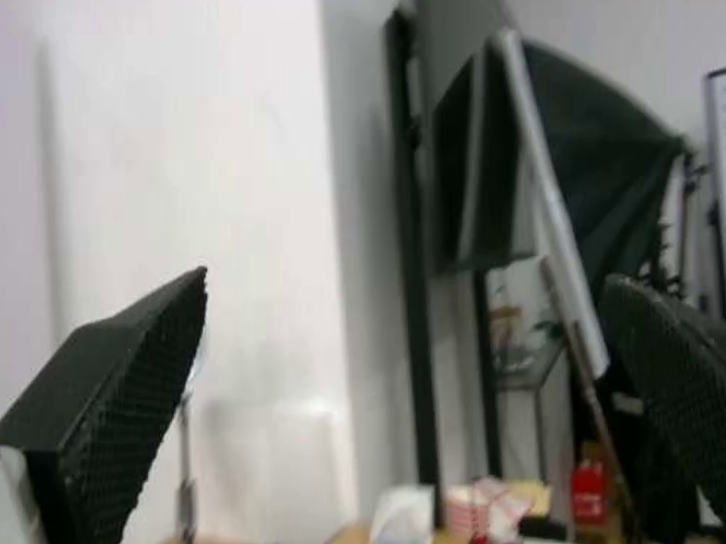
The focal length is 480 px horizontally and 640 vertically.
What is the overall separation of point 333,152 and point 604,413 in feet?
7.258

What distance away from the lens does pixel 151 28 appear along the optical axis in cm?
109.6

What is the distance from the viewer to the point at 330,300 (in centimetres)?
87.8

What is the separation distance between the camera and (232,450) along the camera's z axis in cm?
101.3

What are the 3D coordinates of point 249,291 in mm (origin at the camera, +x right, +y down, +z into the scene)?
(-233, 30, 973)

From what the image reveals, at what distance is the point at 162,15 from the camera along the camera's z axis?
1.075 metres

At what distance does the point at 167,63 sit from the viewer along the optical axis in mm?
1071

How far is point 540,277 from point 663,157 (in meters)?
1.441

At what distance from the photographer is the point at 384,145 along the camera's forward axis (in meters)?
1.037

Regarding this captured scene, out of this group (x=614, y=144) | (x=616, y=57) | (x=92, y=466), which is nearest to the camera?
(x=92, y=466)

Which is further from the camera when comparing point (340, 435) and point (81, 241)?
point (81, 241)

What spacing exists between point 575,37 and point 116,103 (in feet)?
7.424

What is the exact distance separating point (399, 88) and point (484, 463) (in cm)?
89.5

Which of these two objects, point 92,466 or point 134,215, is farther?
point 134,215

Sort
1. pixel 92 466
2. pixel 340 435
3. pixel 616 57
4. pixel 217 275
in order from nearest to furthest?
pixel 92 466
pixel 340 435
pixel 217 275
pixel 616 57

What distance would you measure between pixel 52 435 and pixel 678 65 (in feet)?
9.175

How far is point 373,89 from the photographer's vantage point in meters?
1.012

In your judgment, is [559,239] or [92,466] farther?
[559,239]

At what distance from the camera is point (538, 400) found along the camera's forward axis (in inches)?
69.53

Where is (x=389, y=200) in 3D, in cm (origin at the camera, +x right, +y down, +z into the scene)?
(5.9, -11.7, 104.4)

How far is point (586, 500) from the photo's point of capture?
2432 mm

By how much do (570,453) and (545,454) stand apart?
0.863 metres

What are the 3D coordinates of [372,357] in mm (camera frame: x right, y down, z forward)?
(20, 129, 950)
